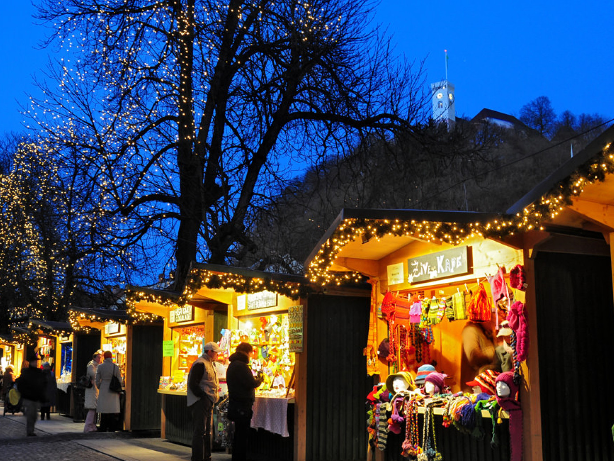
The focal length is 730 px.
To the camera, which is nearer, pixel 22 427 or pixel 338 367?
pixel 338 367

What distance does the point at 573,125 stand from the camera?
184 ft

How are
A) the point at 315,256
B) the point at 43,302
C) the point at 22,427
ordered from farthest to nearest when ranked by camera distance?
the point at 43,302 > the point at 22,427 > the point at 315,256

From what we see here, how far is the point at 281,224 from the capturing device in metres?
15.4

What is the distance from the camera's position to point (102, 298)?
84.9ft

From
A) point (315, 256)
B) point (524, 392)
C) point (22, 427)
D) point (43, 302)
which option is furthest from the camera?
point (43, 302)

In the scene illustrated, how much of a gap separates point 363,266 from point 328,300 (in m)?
1.07

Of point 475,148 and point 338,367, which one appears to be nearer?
point 338,367

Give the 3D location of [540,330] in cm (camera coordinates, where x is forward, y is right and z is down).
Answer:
(699, 224, 96)

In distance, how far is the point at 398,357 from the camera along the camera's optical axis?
8974 millimetres

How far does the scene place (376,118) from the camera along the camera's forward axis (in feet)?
48.7

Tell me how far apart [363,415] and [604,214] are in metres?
4.80

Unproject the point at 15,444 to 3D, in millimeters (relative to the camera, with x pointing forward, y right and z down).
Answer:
(13152, -5240, 3851)

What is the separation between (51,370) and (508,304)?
18.2m

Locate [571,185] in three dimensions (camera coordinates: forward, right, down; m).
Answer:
(6.05, 2.19, -0.38)

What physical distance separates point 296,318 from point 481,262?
130 inches

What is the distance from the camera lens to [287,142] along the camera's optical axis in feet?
50.0

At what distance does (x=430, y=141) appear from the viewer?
48.3ft

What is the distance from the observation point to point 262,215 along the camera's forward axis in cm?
1523

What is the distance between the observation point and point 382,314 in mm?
9178

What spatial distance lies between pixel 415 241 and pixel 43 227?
1836 centimetres

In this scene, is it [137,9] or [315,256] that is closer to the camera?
[315,256]

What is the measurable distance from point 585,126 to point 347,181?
3905 cm
